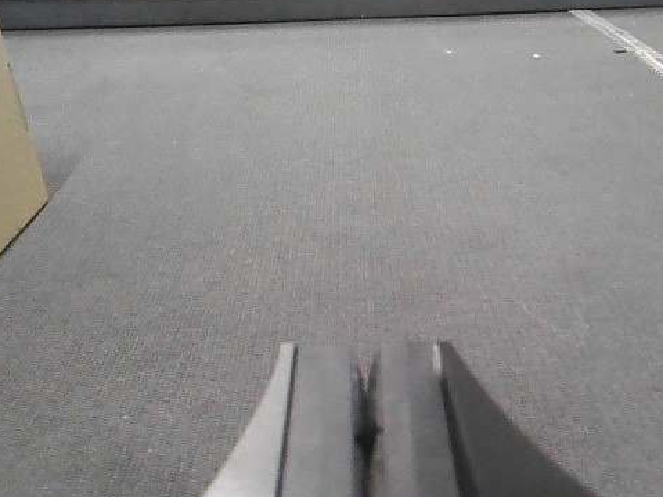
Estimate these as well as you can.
Question: Please determine whether the point at (240,236) is closer to the camera than the point at (649,492). (Y/N)
Answer: N

Question: closer one? the point at (292,190) / the point at (237,74)
Answer: The point at (292,190)

Question: Any idea how far the point at (151,428) is from the point at (342,15)?
Answer: 76.0 cm

Question: Now determine: the point at (342,15) or the point at (230,467), which is farther from the camera?
Answer: The point at (342,15)

